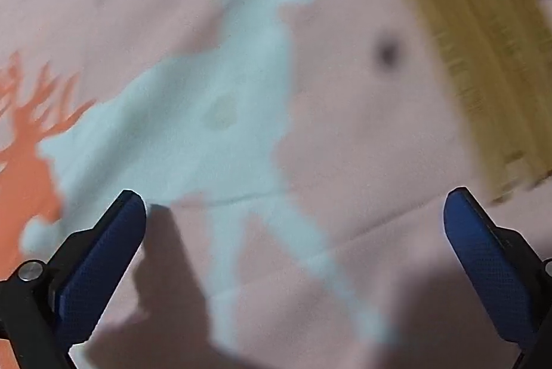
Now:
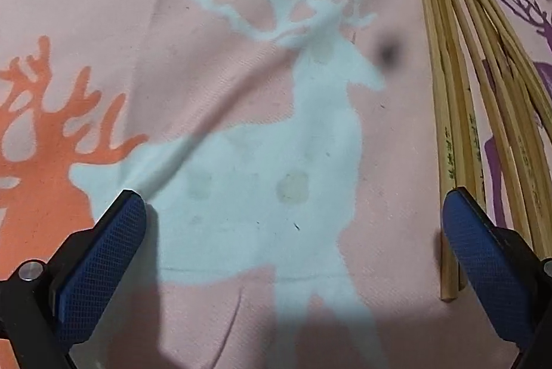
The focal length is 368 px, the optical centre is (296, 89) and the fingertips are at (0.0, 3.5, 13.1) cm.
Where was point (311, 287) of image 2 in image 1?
[246, 208]
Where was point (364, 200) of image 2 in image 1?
[300, 111]
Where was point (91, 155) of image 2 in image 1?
[53, 128]
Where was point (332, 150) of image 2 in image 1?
[261, 69]
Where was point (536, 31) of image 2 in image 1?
out of view
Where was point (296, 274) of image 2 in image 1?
[229, 196]
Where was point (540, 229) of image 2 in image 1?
[543, 110]
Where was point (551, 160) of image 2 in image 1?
[551, 37]
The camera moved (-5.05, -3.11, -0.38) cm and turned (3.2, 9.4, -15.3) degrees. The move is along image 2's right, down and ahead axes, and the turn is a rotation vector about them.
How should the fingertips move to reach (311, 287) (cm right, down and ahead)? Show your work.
In image 1: (246, 208)
Lens distortion: significant, but it mostly cancels in the depth
With the camera's turn undone = (246, 208) rotated by (-3.2, -9.4, 15.3) degrees = (147, 210)
Parallax in x = 147 − 311 = -164 px
Pixels from centre = 147 − 296 = -149 px
Depth = (focal length × move right − pixels from centre × move ahead) / parallax = (368 × (-5.05) − (-149) × (-0.38)) / (-164) = (-1858.4 − 56.62) / (-164) = -1915.02 / (-164) = 11.7 cm
Right of the camera ≈ 0.5 cm
Down from the camera ≈ 7.0 cm
Offset = (right, down, depth) − fingertips = (0.5, 7.0, 11.7) − (0.0, 3.5, 13.1) = (0.5, 3.5, -1.4) cm
Between the fingers? no
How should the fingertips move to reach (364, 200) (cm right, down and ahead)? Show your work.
In image 1: (300, 111)
Lens distortion: small
With the camera's turn undone = (300, 111) rotated by (-3.2, -9.4, 15.3) degrees = (231, 124)
Parallax in x = 231 − 364 = -133 px
Pixels from centre = 231 − 296 = -65 px
Depth = (focal length × move right − pixels from centre × move ahead) / parallax = (368 × (-5.05) − (-65) × (-0.38)) / (-133) = (-1858.4 − 24.7) / (-133) = -1883.1 / (-133) = 14.2 cm
Right of the camera ≈ 2.7 cm
Down from the camera ≈ 4.4 cm
Offset = (right, down, depth) − fingertips = (2.7, 4.4, 14.2) − (0.0, 3.5, 13.1) = (2.7, 0.9, 1.1) cm
Between the fingers? maybe
